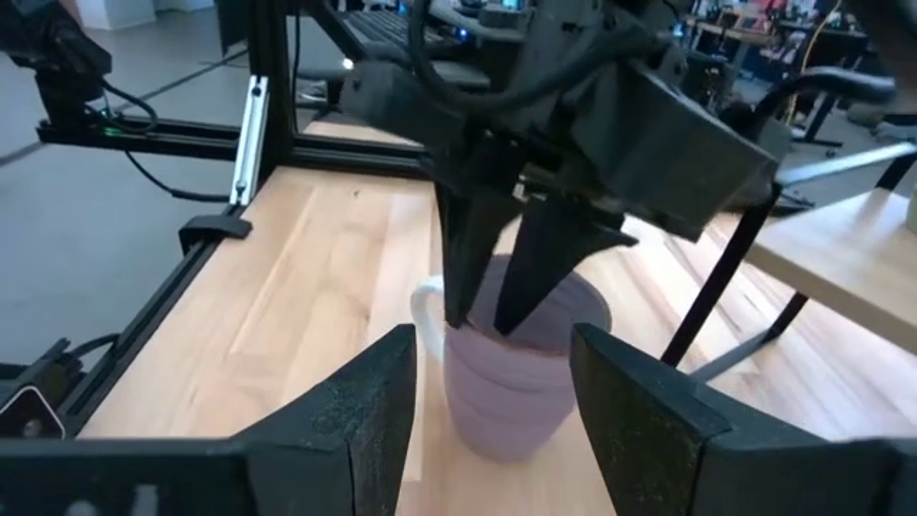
1. If rows were numbered upward starting from the bottom edge, which of the mug at pixel (516, 387) or the handle at pixel (421, 308) would be in a higher-numbered row?
the handle
2. A curtain is raised over the photo from its bottom edge. Which of the mug at pixel (516, 387) or the handle at pixel (421, 308) gets covered first?
the mug
